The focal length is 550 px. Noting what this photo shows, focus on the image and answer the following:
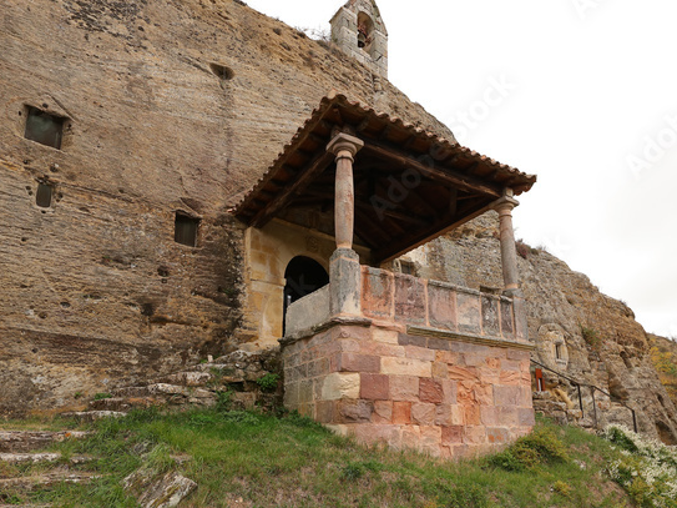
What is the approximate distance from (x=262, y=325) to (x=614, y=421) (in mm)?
10744

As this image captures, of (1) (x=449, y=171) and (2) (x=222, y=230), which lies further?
(2) (x=222, y=230)

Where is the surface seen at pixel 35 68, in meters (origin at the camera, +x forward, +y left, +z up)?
(10.10, 5.36, 3.27)

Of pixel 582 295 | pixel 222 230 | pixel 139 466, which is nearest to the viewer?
pixel 139 466

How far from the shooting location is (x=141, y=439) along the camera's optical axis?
19.3 feet

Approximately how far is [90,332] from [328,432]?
4737 millimetres

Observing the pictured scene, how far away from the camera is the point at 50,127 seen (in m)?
10.1

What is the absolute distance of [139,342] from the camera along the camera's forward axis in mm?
9534

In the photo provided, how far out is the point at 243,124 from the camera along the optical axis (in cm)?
1233

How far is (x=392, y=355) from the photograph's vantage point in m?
7.19

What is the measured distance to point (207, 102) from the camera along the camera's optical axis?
12001mm

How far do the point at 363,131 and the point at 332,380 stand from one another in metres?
3.64

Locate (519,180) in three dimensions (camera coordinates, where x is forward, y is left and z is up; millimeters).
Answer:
(9379, -3109, 1246)

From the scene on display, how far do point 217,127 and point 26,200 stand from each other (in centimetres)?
412

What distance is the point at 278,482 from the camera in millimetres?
5097

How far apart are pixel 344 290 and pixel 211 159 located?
224 inches

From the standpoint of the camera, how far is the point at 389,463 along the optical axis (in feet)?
19.8

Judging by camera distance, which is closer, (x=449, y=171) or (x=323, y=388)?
(x=323, y=388)

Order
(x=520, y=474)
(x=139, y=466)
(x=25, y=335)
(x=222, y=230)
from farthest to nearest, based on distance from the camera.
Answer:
(x=222, y=230) > (x=25, y=335) > (x=520, y=474) > (x=139, y=466)

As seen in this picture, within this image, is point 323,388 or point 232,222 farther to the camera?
point 232,222

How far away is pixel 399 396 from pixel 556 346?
10.4m

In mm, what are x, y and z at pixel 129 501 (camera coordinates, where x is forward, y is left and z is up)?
(4520, 1734, -2056)

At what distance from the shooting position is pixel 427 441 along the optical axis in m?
7.05
